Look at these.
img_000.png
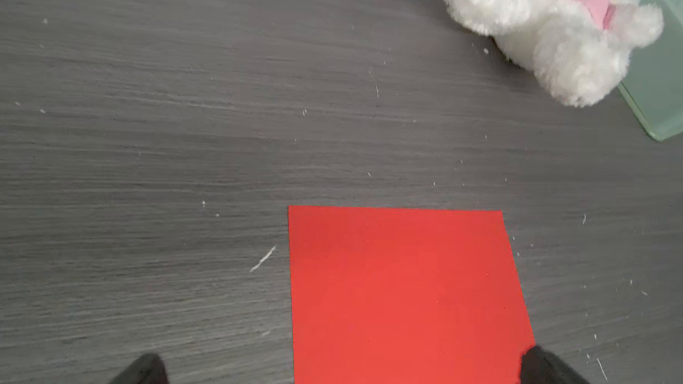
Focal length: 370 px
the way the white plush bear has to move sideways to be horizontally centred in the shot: left.
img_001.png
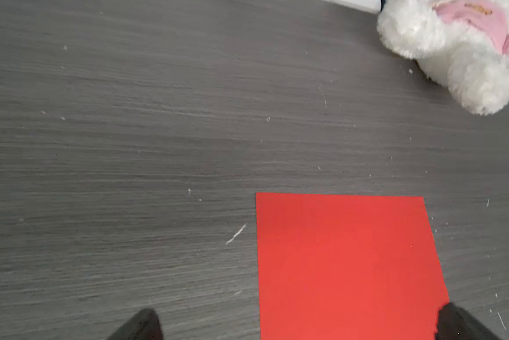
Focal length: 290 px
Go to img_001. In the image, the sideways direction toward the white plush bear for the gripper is right.
